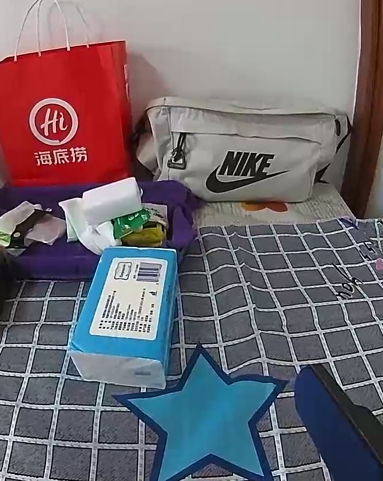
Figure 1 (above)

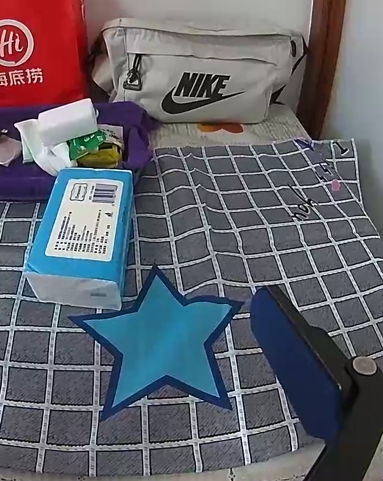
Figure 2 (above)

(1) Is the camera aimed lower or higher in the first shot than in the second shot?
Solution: higher
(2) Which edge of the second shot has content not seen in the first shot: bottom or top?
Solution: bottom
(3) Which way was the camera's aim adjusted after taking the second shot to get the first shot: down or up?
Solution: up
